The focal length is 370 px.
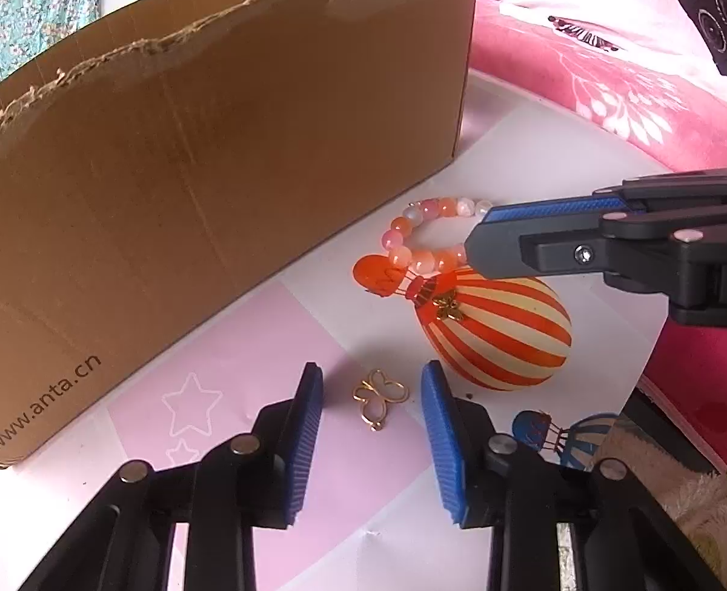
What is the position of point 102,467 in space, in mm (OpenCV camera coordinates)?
(-100, 66, 106)

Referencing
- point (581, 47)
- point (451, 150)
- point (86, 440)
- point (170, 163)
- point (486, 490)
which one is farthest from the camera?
point (581, 47)

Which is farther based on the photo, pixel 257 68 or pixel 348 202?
pixel 348 202

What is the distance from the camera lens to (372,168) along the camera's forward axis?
0.484ft

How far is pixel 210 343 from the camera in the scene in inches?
5.38

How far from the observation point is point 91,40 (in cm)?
15.8

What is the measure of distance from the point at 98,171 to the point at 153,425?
91 mm

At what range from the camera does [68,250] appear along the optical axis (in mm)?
79

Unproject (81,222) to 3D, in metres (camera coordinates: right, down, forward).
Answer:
(-0.076, -0.019, 0.078)

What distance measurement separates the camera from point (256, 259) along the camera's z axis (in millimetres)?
138

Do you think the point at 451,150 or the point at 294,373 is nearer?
the point at 294,373

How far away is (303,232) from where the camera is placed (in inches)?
5.77

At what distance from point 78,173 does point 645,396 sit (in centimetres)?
43.0

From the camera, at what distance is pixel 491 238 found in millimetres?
97

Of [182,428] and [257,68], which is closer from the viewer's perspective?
[257,68]

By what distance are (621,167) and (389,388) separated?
19.1cm

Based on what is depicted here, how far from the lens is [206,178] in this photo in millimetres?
100

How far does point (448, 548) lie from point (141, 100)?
0.488ft

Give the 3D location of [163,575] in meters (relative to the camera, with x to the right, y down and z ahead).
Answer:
(-0.041, 0.058, 0.053)

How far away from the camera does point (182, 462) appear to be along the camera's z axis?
0.360 feet

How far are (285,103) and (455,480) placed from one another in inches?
4.31

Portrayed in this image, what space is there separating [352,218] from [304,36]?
0.282 ft

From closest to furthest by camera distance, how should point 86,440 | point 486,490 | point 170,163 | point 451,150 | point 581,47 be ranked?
point 486,490 → point 170,163 → point 86,440 → point 451,150 → point 581,47
